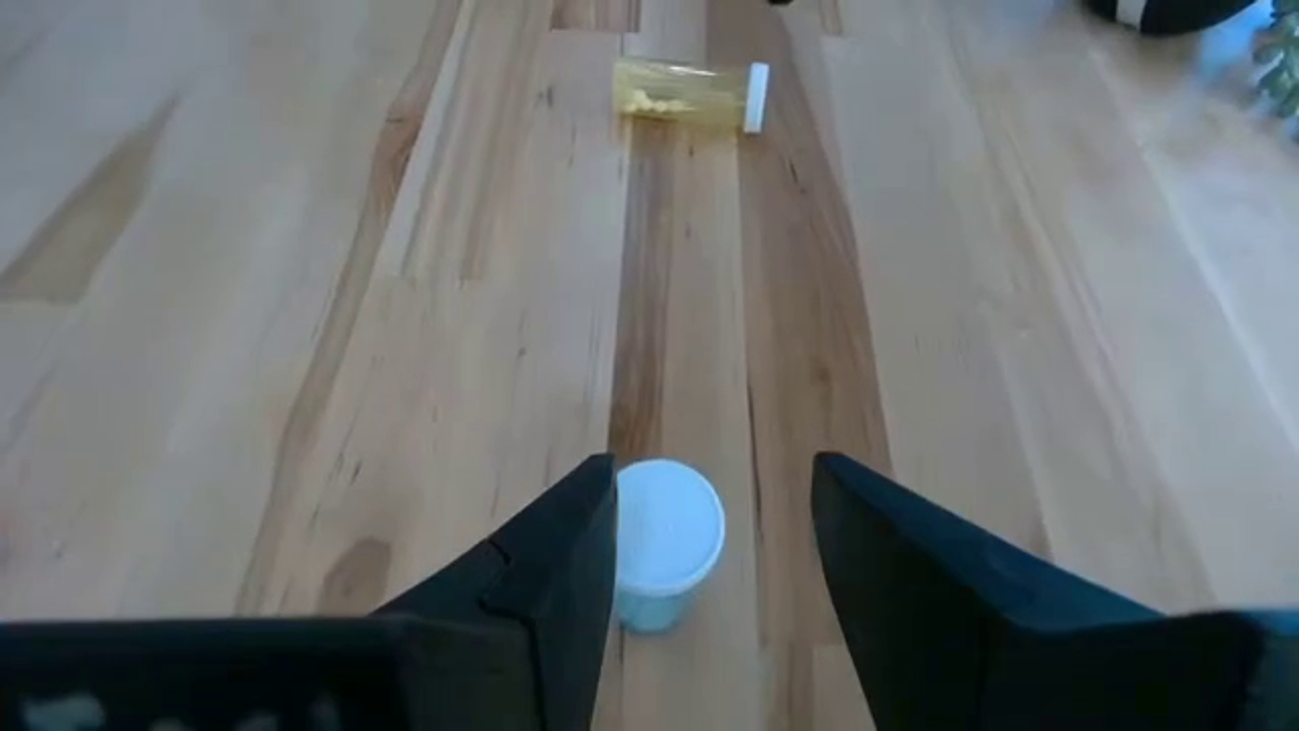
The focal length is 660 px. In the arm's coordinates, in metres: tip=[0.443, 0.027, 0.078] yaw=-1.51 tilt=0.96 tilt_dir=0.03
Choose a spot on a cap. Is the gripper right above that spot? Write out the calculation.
Cap: at (664, 533)
Where the gripper would land: (711, 530)
Error right in the picture ≈ -0.010 m
Error up in the picture ≈ -0.001 m
Picture right, in the arm's axes = (cos(yaw), sin(yaw)) = (cos(-1.51), sin(-1.51)) = (0.061, -0.998)
Picture up, in the arm's axes = (-sin(yaw), cos(yaw)) = (0.998, 0.061)
Move = error right × picture right + error up × picture up = -0.010 × (0.061, -0.998) + (-0.001) × (0.998, 0.061) = (-0.002, 0.010) m
New position = tip + move = (0.443, 0.027) + (-0.002, 0.010) = (0.441, 0.037) m
Length of the move = √((-0.002)² + 0.010²) = 0.010 m
Lined up (within 0.02 m)? 0.010 < 0.02, so yes
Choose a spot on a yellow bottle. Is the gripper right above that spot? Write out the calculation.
Yellow bottle: at (691, 92)
Where the gripper would land: (711, 530)
Error right in the picture ≈ 0.004 m
Error up in the picture ≈ 0.209 m
Picture right, in the arm's axes = (cos(yaw), sin(yaw)) = (cos(-1.51), sin(-1.51)) = (0.061, -0.998)
Picture up, in the arm's axes = (-sin(yaw), cos(yaw)) = (0.998, 0.061)
Move = error right × picture right + error up × picture up = 0.004 × (0.061, -0.998) + 0.209 × (0.998, 0.061) = (0.209, 0.009) m
New position = tip + move = (0.443, 0.027) + (0.209, 0.009) = (0.652, 0.036) m
Length of the move = √(0.209² + 0.009²) = 0.209 m
Lined up (within 0.02 m)? 0.209 ≥ 0.02, so no
